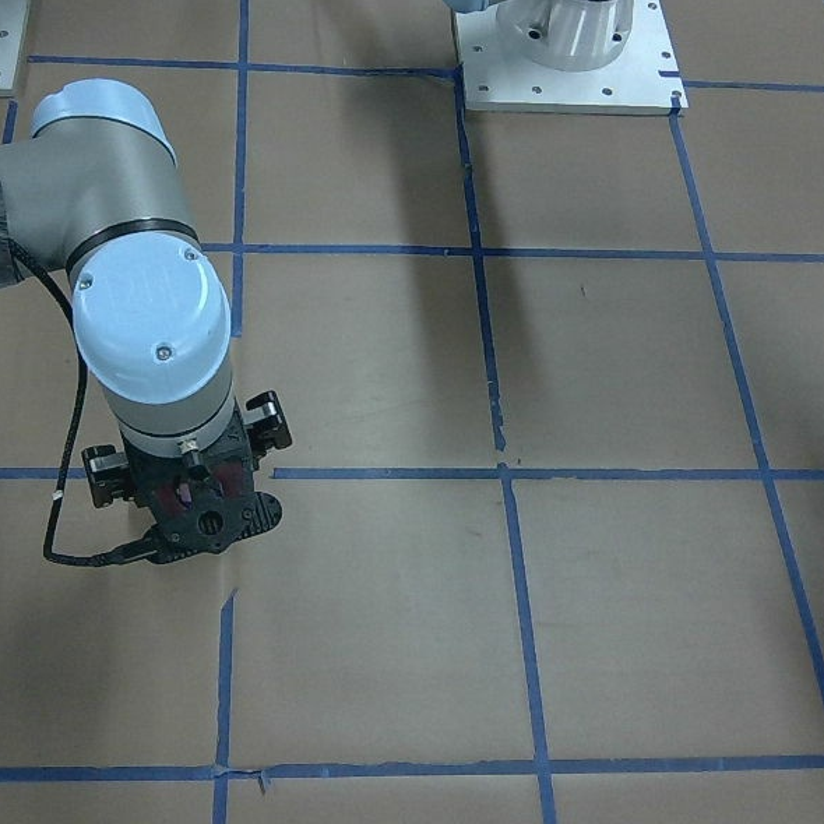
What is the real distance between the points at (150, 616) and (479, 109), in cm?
63.9
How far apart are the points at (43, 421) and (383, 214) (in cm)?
39.3
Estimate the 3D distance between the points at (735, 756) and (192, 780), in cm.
41.9
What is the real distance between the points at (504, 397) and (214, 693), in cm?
36.6
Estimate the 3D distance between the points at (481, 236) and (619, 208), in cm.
15.7
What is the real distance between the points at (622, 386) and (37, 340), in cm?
54.9
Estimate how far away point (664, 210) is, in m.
1.024
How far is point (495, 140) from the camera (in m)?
1.052
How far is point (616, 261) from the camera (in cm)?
98.7
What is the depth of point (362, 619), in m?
0.796
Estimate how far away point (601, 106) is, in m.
1.082
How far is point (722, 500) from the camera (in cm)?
86.1
